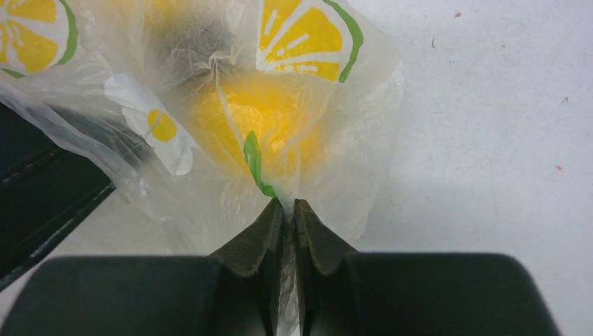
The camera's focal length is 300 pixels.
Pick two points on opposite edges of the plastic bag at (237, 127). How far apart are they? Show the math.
Real size ≈ 21.3 cm
Edges: (38, 127), (398, 127)
Size in the image = 398 − 38 = 360 px
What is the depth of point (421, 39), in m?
0.232
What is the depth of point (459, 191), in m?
0.234
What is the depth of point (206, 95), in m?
0.211
